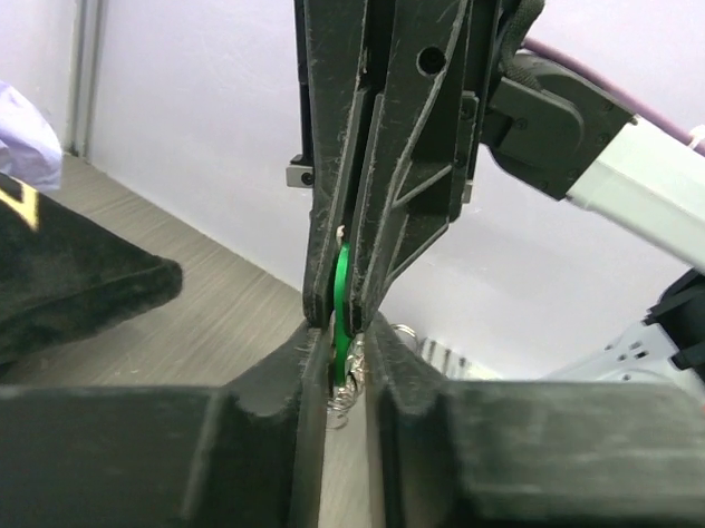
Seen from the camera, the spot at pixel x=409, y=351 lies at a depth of 10.2 cm.
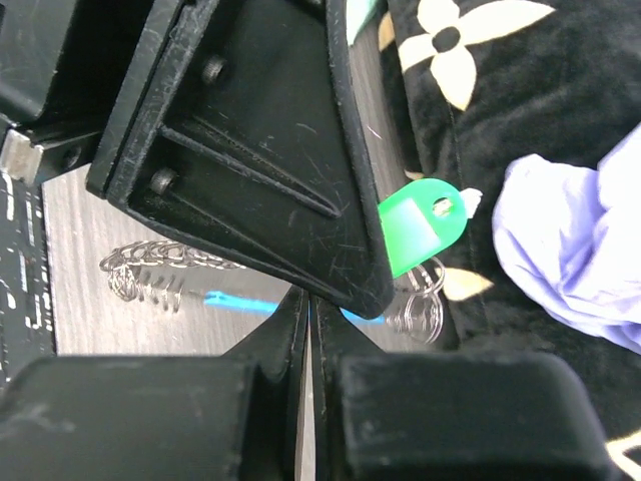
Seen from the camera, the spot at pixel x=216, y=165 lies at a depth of 9.9 cm.
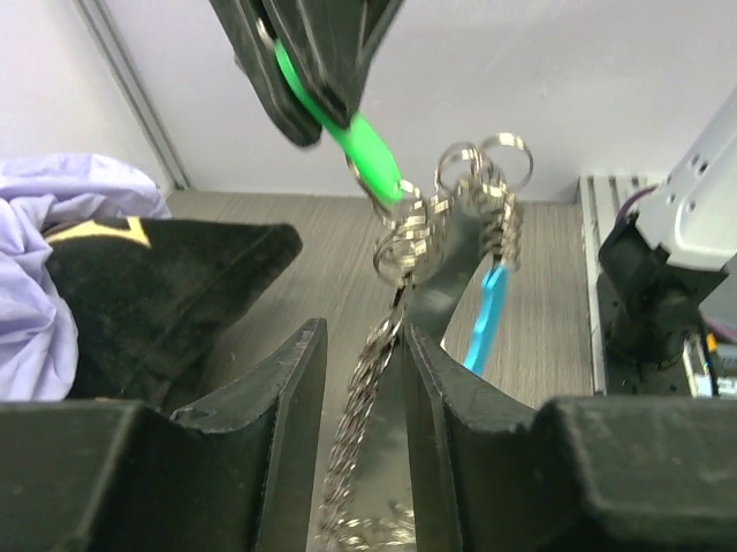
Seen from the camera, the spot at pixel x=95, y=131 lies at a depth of 72.3 cm.
